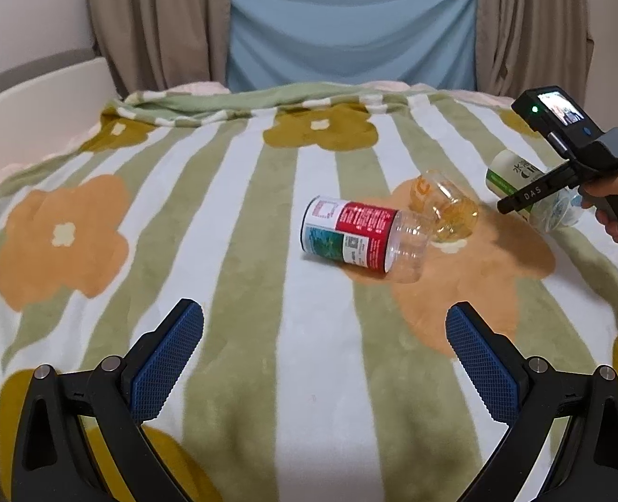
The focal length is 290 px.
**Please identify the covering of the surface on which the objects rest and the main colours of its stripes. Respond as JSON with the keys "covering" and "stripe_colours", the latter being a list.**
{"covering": "blanket", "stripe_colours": ["green", "white"]}

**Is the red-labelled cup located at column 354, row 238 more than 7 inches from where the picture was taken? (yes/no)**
yes

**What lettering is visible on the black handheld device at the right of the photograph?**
The letters "DAS"

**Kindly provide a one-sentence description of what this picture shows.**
Three cups lie on their sides on a striped, flower-patterned blanket, with two black gripper jaws with blue pads in the foreground, a hand holding a black device at the right, and curtains in the background.

